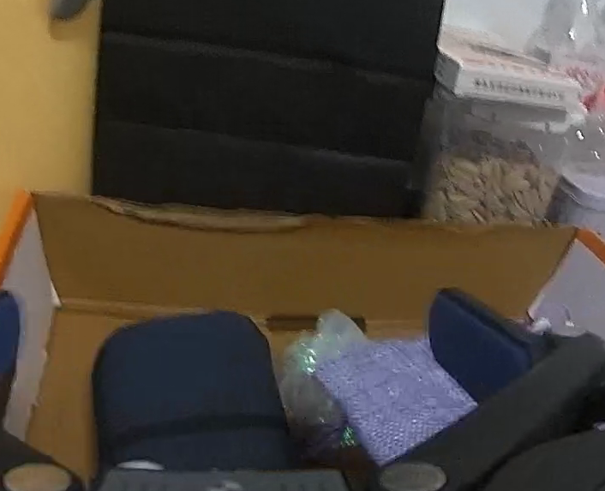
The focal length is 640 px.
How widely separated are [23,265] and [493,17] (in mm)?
453

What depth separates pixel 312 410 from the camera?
0.24 m

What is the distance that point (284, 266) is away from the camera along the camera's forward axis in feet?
1.13

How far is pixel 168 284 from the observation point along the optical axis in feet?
1.11

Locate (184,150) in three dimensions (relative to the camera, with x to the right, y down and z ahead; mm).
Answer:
(-83, -67, 445)

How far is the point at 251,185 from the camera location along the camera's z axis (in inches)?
18.10

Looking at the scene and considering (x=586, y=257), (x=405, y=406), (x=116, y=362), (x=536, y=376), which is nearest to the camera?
(x=536, y=376)

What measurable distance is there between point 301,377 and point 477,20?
416mm

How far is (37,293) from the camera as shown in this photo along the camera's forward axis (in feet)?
0.96

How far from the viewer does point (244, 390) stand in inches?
9.29

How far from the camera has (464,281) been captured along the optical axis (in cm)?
37.7

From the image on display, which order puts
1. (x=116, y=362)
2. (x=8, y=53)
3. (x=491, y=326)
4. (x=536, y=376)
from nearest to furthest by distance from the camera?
(x=536, y=376)
(x=491, y=326)
(x=116, y=362)
(x=8, y=53)

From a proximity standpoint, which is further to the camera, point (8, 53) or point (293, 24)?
point (293, 24)

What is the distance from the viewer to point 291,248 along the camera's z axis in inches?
13.37

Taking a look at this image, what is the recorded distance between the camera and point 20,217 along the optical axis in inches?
10.74

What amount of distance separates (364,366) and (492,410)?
0.520 ft

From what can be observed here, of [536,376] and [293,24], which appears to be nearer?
[536,376]

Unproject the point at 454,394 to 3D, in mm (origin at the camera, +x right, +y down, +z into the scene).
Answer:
(55, 54, 222)

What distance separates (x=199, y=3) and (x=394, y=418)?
12.18 inches

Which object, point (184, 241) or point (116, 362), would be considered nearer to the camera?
point (116, 362)

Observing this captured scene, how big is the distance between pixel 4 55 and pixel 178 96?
6.72 inches

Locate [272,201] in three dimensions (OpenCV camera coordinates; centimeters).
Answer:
(-2.2, -3.2, 46.6)

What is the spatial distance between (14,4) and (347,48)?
0.23 meters
